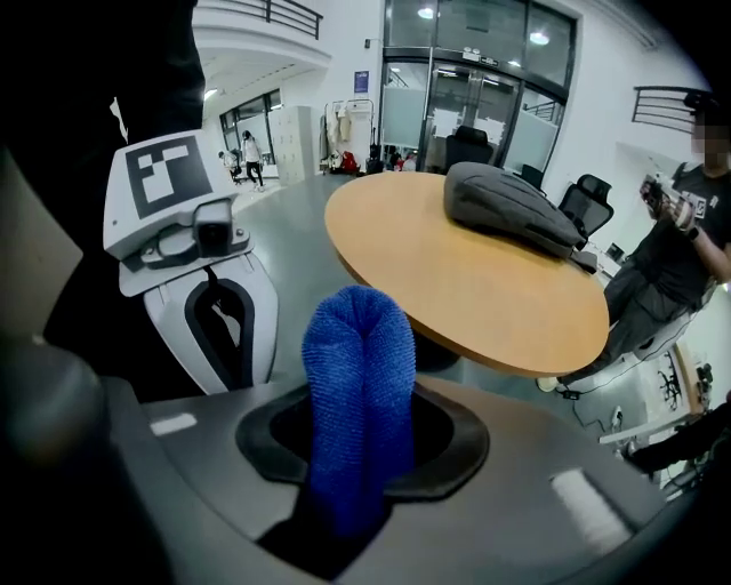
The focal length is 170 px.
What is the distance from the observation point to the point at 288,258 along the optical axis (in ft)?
5.327

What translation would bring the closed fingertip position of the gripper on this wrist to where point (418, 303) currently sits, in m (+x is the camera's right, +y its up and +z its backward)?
(0.085, 0.026, -0.140)

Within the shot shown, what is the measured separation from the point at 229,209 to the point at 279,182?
4.905m

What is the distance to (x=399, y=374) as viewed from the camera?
7.2 cm

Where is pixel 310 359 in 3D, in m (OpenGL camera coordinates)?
(-0.026, -0.036, -0.077)

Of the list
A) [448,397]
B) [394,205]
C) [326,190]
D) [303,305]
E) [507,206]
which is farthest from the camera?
[326,190]

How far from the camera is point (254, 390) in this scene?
65 millimetres

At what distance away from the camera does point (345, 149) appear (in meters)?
3.139

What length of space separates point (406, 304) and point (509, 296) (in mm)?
202

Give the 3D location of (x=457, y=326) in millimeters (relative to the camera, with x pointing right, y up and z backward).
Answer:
(128, -57, -220)

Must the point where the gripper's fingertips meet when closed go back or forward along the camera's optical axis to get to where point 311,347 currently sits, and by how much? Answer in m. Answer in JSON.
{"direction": "back", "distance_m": 0.027}

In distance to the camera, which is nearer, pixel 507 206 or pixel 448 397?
pixel 448 397

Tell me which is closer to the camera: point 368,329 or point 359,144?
point 368,329

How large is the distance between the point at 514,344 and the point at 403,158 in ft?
13.573

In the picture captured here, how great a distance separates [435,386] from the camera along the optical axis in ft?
0.240

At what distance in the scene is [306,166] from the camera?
3343mm

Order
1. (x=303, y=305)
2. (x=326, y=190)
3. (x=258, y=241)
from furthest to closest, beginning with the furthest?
(x=326, y=190), (x=258, y=241), (x=303, y=305)

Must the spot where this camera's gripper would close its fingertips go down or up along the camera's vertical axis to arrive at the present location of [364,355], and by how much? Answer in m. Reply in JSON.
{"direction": "up", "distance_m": 0.019}

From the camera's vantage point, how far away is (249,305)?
11.1cm

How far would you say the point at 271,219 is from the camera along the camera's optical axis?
2176mm

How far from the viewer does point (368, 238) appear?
0.357m

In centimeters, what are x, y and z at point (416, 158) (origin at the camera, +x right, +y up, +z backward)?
(105.5, 263.1, -302.3)

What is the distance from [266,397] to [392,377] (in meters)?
0.056

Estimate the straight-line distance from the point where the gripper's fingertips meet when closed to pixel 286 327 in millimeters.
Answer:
1212

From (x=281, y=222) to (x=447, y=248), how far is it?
91.81 inches

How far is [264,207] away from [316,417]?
3263 millimetres

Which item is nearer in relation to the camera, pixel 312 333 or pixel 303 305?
pixel 312 333
